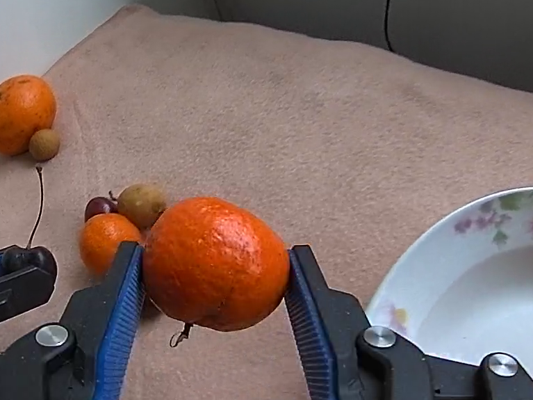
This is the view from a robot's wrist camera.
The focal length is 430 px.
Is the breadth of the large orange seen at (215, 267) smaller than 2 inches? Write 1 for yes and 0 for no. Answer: 1
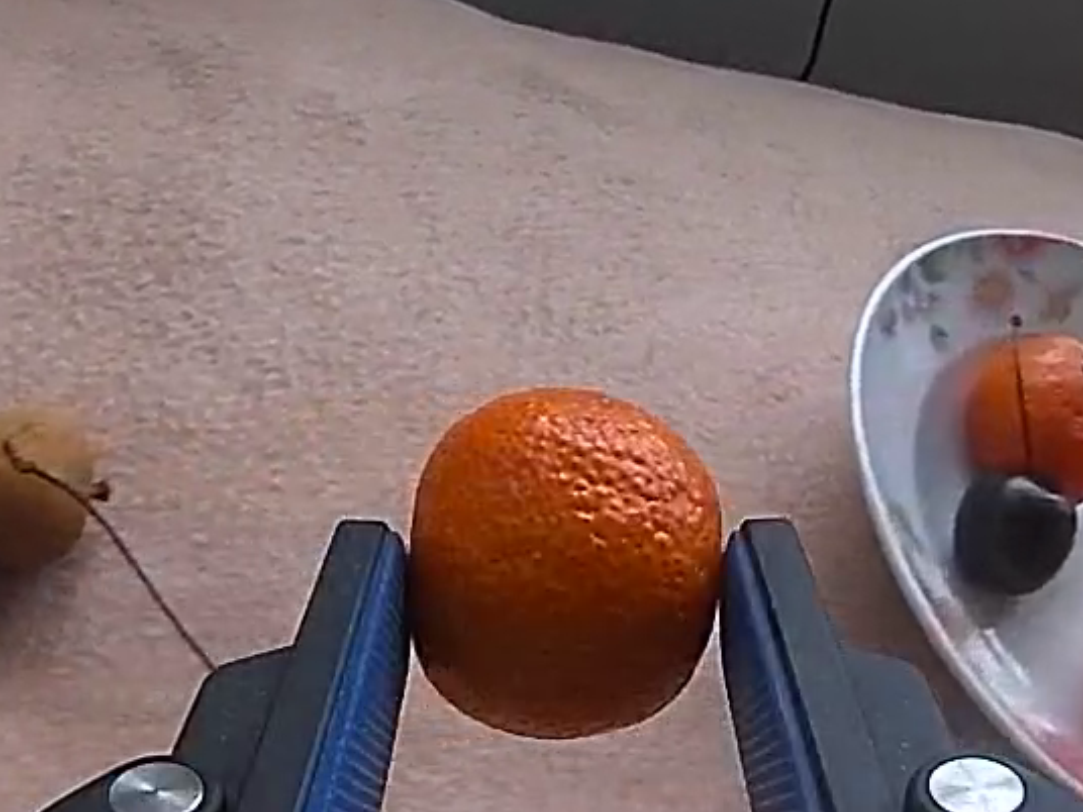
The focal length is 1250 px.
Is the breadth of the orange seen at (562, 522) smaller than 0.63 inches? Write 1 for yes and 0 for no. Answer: 0
